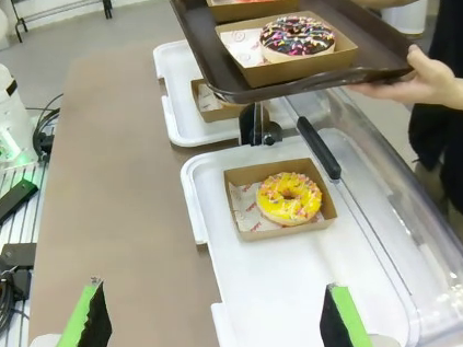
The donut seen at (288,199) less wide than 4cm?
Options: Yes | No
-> No
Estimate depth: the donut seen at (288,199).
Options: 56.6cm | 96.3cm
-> 56.6cm
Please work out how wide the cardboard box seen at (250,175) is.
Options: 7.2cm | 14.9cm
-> 14.9cm
